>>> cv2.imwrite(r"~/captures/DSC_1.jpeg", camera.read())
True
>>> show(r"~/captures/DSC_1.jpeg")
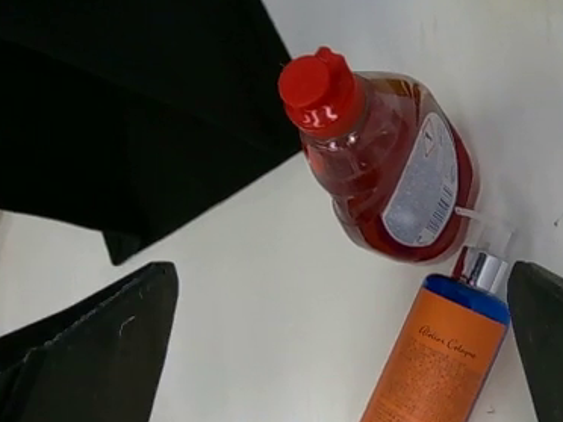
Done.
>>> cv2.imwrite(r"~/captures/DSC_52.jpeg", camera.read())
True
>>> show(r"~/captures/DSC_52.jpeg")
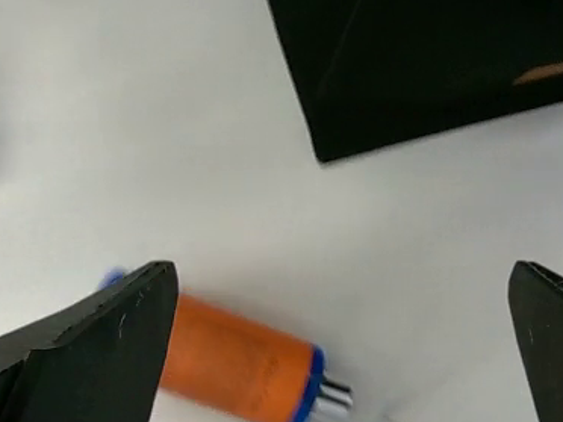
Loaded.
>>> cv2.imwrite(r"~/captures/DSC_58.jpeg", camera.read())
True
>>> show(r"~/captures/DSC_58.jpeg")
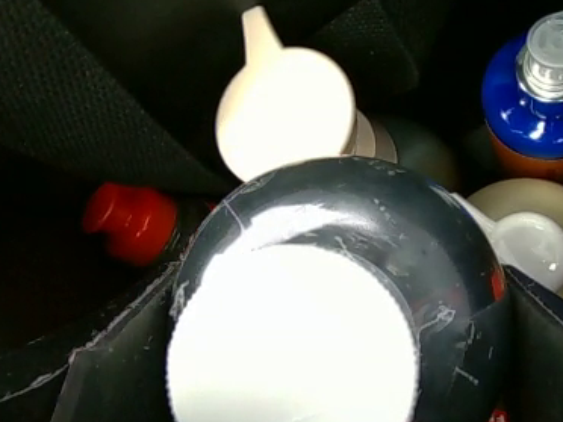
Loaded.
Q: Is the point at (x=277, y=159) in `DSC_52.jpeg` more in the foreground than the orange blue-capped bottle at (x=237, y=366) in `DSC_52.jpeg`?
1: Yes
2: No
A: 2
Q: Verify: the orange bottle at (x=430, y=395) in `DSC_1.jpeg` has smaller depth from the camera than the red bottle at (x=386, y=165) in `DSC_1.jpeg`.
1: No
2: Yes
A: 1
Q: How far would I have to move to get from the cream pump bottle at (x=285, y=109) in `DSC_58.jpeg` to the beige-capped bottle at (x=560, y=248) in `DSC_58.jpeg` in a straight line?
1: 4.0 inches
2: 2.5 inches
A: 1
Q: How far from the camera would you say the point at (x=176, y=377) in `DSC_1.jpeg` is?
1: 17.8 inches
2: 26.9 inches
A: 1
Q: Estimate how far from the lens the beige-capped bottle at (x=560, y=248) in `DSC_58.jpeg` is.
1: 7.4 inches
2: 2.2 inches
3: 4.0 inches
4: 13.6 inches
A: 1
